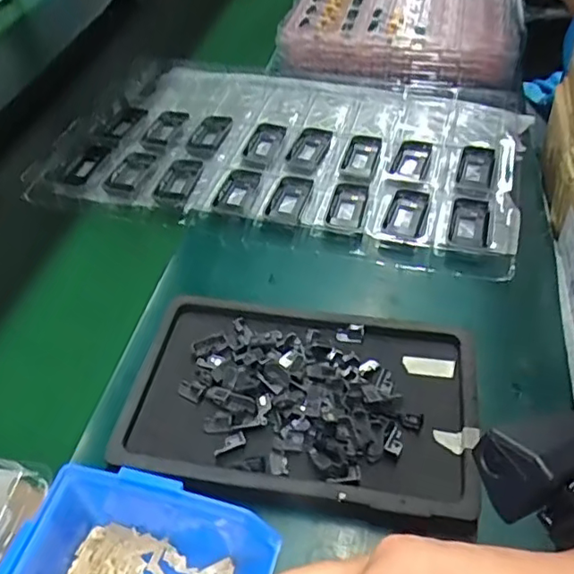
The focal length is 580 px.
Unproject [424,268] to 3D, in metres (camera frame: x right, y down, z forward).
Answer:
(0.125, -0.017, 0.527)

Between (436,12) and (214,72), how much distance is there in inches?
11.39

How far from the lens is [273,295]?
1.675 ft

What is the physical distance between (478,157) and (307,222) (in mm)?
218

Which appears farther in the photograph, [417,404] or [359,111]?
[359,111]

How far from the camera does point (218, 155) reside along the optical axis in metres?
0.639

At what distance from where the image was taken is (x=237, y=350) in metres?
0.452

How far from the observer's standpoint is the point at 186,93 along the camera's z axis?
734 millimetres

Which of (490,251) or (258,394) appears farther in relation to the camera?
(490,251)

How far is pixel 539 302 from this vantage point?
50.1cm

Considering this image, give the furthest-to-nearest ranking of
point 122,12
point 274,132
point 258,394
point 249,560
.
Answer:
point 122,12, point 274,132, point 258,394, point 249,560

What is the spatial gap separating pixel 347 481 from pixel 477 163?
40.5cm

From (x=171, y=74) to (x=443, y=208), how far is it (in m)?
0.412

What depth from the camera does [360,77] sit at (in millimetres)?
718

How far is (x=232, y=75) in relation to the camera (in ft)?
2.396

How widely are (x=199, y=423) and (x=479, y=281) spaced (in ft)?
0.911

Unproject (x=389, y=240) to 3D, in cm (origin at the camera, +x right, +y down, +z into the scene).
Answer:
(9.6, -4.3, 53.9)

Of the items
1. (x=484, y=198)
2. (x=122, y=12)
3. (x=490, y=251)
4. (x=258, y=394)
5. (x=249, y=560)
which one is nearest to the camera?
(x=249, y=560)

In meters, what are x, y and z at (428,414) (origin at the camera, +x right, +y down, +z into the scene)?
(0.102, 0.091, 0.415)

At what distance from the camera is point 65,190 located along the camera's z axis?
1.996 ft

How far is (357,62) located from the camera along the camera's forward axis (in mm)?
714

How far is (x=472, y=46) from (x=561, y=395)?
1.550 feet

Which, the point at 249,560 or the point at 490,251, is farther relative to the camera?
the point at 490,251
